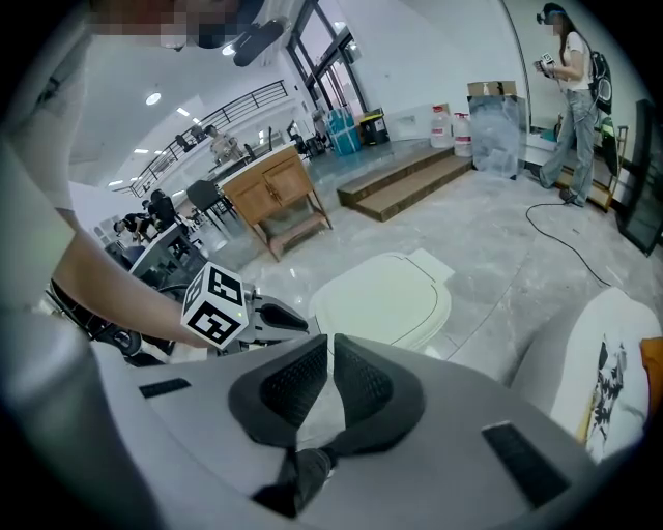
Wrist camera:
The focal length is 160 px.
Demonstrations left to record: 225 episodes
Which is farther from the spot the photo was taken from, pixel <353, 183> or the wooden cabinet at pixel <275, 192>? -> pixel <353, 183>
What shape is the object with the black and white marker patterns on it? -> It is shaped like a cube.
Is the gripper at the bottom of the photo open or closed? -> Closed, or nearly so
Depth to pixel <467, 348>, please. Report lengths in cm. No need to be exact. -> 43 centimeters
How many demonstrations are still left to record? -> 225 episodes
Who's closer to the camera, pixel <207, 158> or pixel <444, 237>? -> pixel <444, 237>
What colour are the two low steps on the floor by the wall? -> Brown
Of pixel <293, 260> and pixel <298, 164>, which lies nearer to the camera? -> pixel <298, 164>
